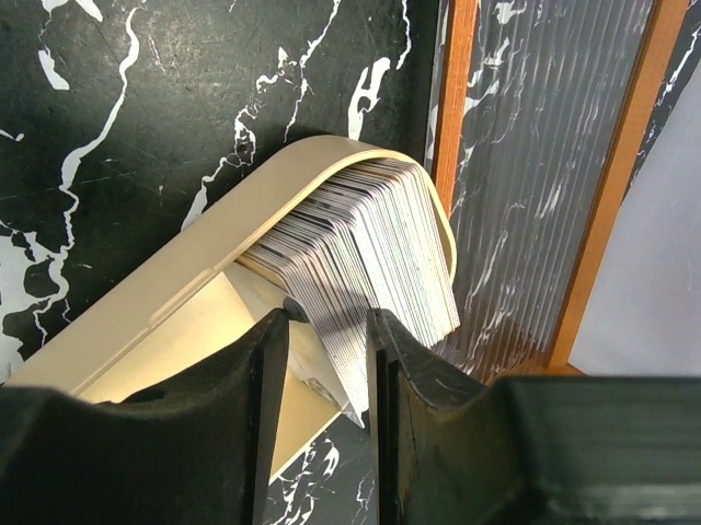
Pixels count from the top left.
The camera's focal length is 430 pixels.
1. what is distance between the surface at (150, 203) and the surface at (593, 162)
(in centimetres) Use a full sentence.
The Euclidean distance from the surface at (150, 203) to the surface at (593, 162) measures 29.1 centimeters.
2. Which is the far one, the surface at (593, 162) or the surface at (315, 261)? Use a full sentence.
Between the surface at (593, 162) and the surface at (315, 261), the more distant from the lens is the surface at (593, 162).
3. What depth does the camera see the surface at (150, 203) at in centimetres? Use a full sentence.
Seen from the camera, the surface at (150, 203) lies at a depth of 15.4 centimeters.
